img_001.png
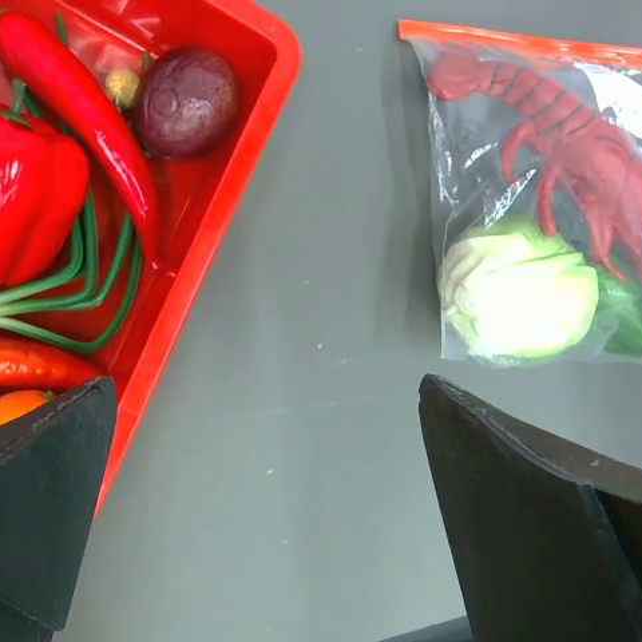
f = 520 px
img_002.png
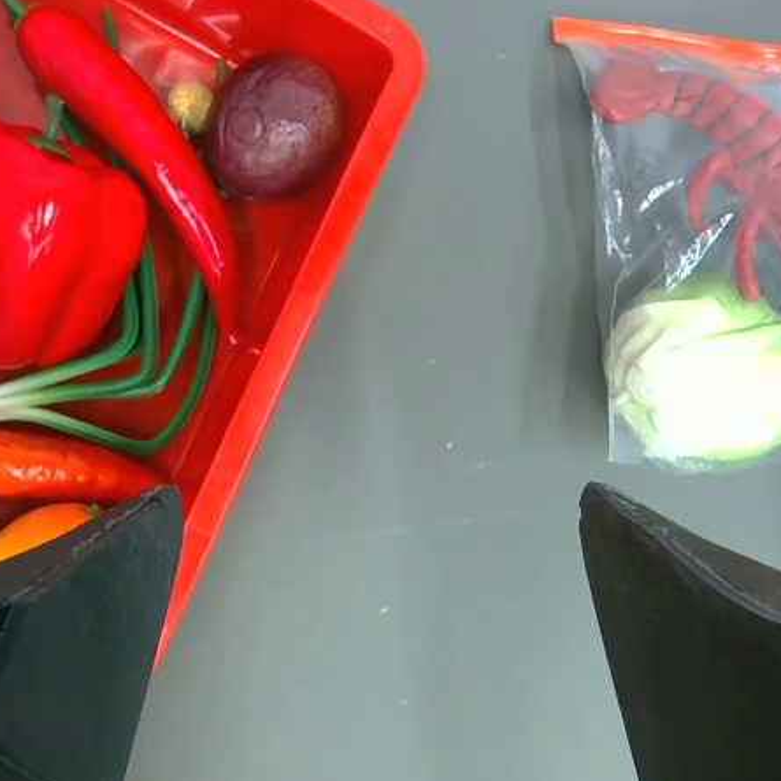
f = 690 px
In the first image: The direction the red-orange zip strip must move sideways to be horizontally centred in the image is left.
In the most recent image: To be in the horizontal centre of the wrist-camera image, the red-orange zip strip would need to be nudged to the left.
